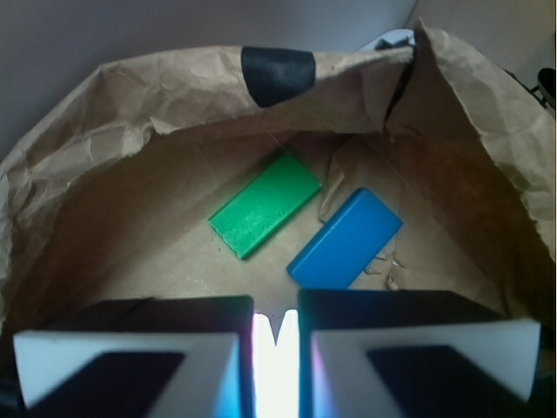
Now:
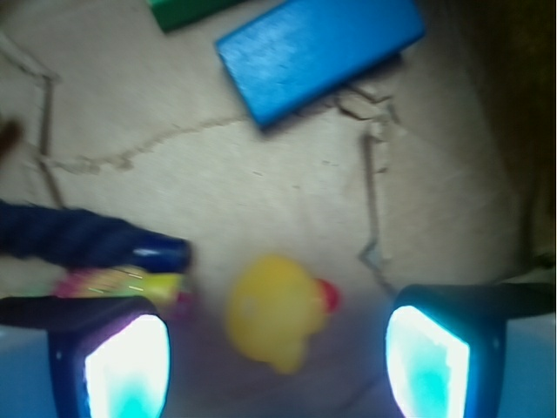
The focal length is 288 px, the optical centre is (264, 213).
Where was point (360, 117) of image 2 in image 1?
[380, 272]
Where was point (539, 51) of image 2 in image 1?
[479, 193]
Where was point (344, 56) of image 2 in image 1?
[362, 254]
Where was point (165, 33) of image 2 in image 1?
[245, 259]
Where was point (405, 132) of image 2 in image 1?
[409, 271]
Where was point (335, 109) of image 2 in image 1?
[363, 272]
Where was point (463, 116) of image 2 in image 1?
[442, 245]
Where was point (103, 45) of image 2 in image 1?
[209, 278]
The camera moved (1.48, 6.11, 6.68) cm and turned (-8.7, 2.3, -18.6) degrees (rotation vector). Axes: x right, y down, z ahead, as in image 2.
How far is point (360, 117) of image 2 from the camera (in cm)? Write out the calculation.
In image 1: (380, 272)
Lens distortion: small
With the camera's turn undone = (380, 272) rotated by (8.7, -2.3, 18.6) degrees = (347, 258)
Disparity in y = 258 - 117 = 141 px
Pixels from centre = 258 - 213 = 45 px
Depth = (focal length * move down - pixels from centre * move ahead) / disparity = (288 * 6.11 - 45 * 6.68) / 141 = (1759.68 - 300.6) / 141 = 1459.08 / 141 = 10.3 cm
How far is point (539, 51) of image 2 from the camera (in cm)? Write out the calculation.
In image 1: (479, 193)
Lens distortion: too large to triangulate
Depth: about 8.7 cm
